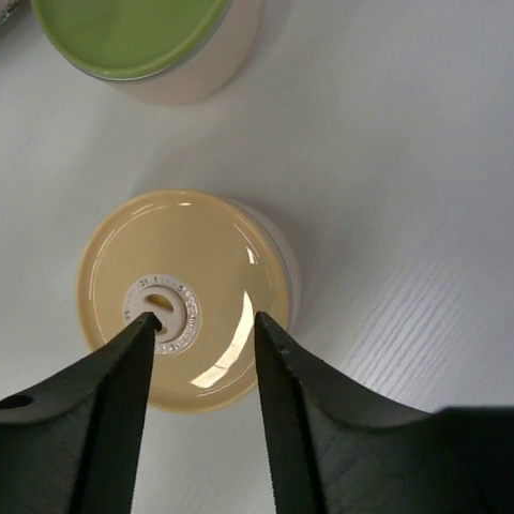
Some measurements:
> The green lid at (117, 40) within 0.1m of the fingers' ends? Write 1 for yes and 0 for no.
0
> Looking at the gripper, is the tan lid at (183, 256) off to its left or its right?
left
> How far does the TCP still need to travel forward to reach the level of the tan lid at (183, 256)? (in m) A rough figure will do.
approx. 0.06m
